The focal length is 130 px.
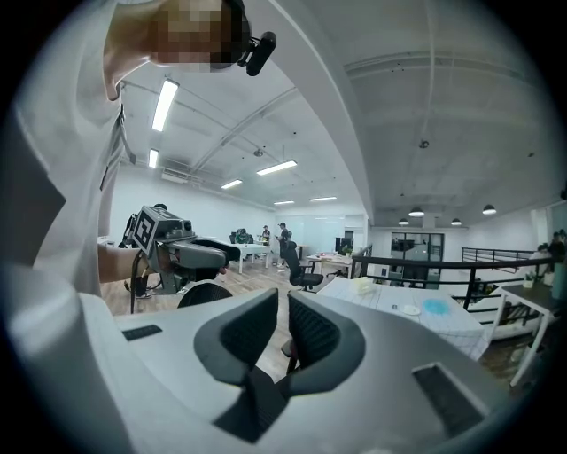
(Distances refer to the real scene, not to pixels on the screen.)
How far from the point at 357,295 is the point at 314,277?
4.535 feet

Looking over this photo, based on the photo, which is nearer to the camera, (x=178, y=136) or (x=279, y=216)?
(x=178, y=136)

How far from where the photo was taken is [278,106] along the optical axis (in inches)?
72.86

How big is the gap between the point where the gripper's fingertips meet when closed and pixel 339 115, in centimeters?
125.9

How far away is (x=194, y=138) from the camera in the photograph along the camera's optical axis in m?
2.727

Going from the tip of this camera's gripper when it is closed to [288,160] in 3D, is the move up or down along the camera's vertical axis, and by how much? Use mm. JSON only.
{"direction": "up", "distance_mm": 1403}

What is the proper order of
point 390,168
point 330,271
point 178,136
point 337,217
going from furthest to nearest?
point 337,217 > point 330,271 > point 390,168 > point 178,136

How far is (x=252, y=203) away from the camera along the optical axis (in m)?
6.329

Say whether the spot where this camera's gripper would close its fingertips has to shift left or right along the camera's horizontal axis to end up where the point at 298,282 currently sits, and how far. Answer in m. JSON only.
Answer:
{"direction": "right", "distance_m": 0.245}

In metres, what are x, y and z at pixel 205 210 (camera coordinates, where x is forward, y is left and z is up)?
(4.784, 3.092, 0.510)

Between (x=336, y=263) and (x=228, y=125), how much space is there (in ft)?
11.948

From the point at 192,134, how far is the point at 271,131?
1981 millimetres

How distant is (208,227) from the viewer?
484.8 cm

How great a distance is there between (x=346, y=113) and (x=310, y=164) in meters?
3.609

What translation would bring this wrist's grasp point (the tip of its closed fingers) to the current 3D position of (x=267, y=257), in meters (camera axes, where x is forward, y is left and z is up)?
(4.268, 0.529, -1.085)

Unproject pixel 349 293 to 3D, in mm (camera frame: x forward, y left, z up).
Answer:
(993, -555, -590)

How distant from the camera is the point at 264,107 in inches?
72.07

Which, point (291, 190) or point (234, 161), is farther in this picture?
point (291, 190)

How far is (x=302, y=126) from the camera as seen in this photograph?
2609 millimetres

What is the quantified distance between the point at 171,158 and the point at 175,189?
1.109m

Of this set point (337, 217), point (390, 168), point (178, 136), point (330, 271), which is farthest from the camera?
point (337, 217)

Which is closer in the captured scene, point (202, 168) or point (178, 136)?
point (178, 136)

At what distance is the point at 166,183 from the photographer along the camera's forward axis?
370.5cm

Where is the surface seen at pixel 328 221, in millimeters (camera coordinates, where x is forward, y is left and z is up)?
(6120, -2086, 112)

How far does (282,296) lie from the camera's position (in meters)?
2.362

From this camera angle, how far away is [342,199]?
19.819ft

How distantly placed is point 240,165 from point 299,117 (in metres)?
2.801
